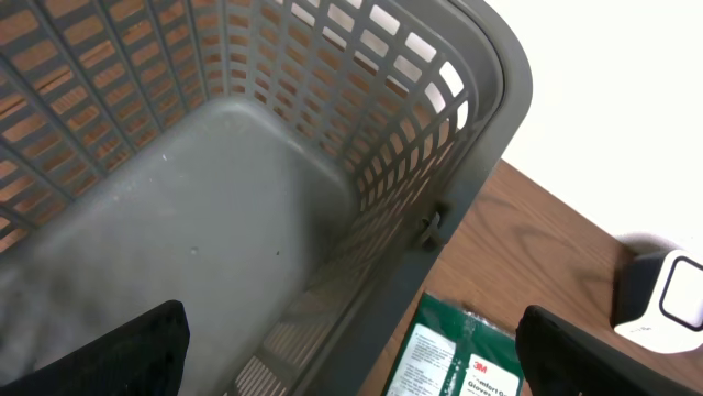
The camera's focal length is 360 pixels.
What's the sideways correction so the jaws line up with the basket @ (x=483, y=66)? Probably 8.6 cm to the right.
What's the remaining forward stroke to the basket @ (x=483, y=66)? Still 17.7 cm.
Which vertical adjustment, up or down in the camera picture, aims the jaws straight at the basket @ (x=483, y=66)? It has to go up to point at the basket @ (x=483, y=66).
